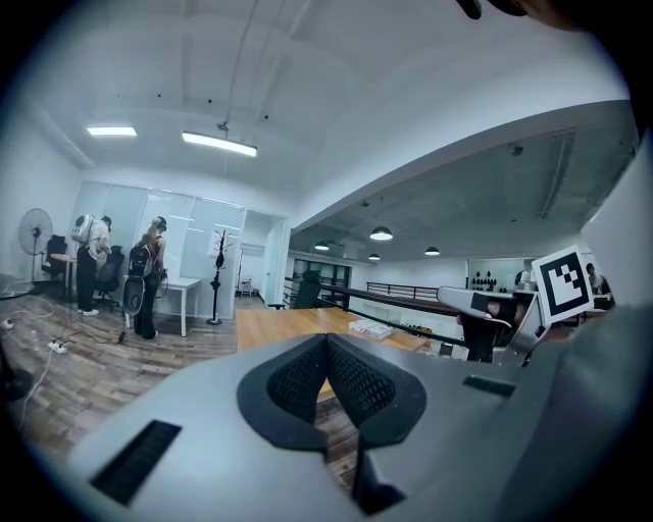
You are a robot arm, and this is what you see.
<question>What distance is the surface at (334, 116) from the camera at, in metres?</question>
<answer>Maybe 2.204m.</answer>
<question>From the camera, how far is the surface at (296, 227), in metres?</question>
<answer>Close to 3.671m.</answer>
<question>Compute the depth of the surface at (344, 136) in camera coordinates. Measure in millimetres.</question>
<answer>2309mm, roughly.</answer>
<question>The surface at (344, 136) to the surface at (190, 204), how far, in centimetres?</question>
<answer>It's about 335.1cm.</answer>
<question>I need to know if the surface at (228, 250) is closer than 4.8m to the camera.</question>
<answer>yep</answer>
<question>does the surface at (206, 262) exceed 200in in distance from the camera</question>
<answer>nope</answer>
